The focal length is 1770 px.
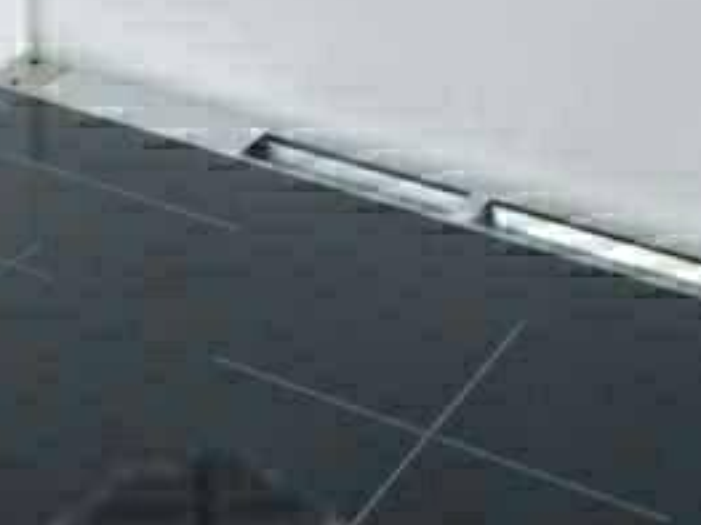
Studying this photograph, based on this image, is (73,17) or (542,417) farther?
(73,17)

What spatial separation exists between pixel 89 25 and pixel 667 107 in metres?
0.334

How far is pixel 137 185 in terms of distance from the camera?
3.101ft

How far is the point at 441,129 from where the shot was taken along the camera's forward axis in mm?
960

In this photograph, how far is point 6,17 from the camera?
1043mm

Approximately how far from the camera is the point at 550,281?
0.898 meters

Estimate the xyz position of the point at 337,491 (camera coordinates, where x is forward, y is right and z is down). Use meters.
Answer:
(0.744, -0.005, 0.097)

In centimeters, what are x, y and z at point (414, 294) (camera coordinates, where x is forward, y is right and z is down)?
(87.8, 3.1, 1.6)

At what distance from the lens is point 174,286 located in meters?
0.865

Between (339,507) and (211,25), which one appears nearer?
(339,507)

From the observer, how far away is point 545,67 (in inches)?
36.13

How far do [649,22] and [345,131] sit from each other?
184 mm

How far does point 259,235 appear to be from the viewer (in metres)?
0.913

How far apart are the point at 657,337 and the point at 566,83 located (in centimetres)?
14.2

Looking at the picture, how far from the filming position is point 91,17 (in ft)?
3.344

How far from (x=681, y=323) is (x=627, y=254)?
66mm

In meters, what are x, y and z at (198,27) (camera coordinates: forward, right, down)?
(0.993, -0.084, -0.129)

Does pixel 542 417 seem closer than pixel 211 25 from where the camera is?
Yes

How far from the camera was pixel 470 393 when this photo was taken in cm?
81.0

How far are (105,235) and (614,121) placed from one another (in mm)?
264

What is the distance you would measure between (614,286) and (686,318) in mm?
40
